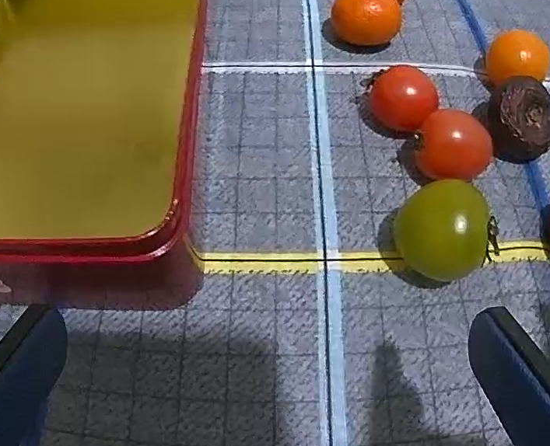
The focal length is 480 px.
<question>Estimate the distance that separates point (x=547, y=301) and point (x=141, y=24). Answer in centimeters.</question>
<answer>25.7 cm.</answer>
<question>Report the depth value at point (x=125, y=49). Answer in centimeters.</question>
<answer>24.3 cm.</answer>
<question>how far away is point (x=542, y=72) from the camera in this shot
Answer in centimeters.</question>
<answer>21.3 cm.</answer>
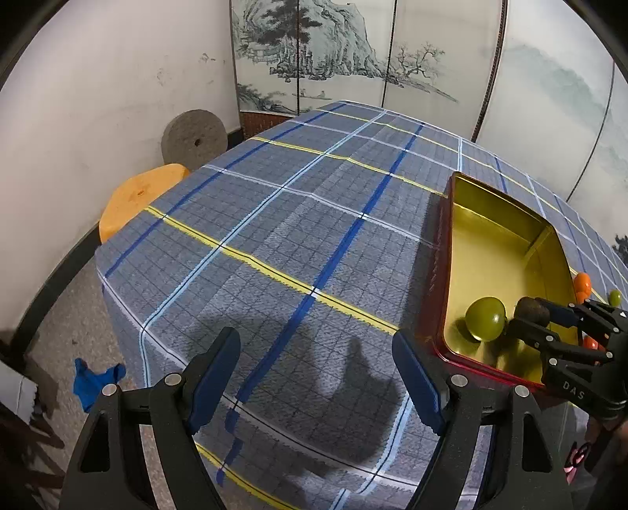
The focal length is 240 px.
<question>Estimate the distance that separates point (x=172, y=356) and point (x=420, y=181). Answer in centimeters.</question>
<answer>36.1 cm.</answer>
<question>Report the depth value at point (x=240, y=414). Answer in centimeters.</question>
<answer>13.3 cm.</answer>
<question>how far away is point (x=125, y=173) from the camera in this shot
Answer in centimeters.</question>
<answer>98.0 cm.</answer>
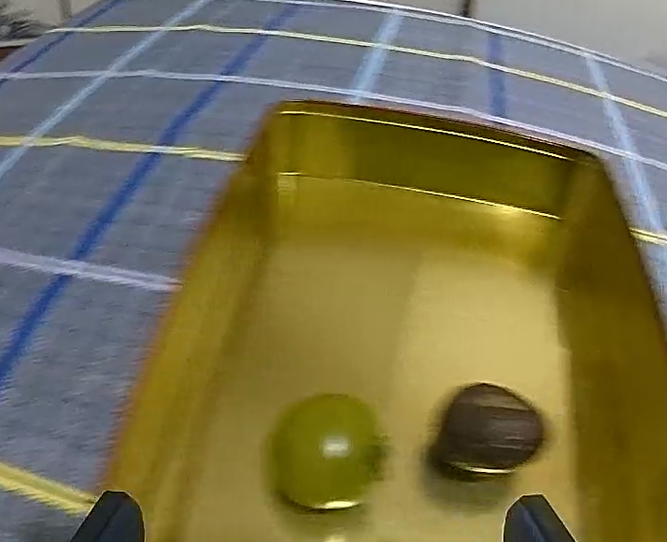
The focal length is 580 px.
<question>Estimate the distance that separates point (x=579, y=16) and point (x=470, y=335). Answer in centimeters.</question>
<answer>80.8 cm.</answer>
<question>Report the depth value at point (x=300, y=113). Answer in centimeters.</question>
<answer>29.0 cm.</answer>
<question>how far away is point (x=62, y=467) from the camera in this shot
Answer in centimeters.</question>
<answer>18.7 cm.</answer>
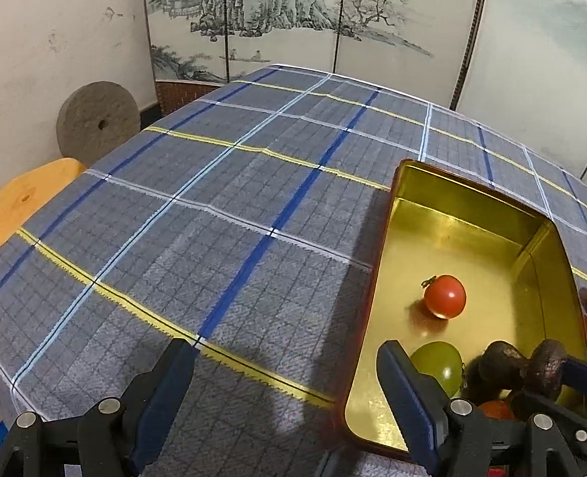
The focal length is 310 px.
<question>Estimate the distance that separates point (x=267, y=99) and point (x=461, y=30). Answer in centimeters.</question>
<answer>65.8 cm.</answer>
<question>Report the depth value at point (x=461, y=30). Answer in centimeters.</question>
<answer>63.3 cm.</answer>
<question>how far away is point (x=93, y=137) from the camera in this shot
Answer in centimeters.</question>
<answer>120.4 cm.</answer>
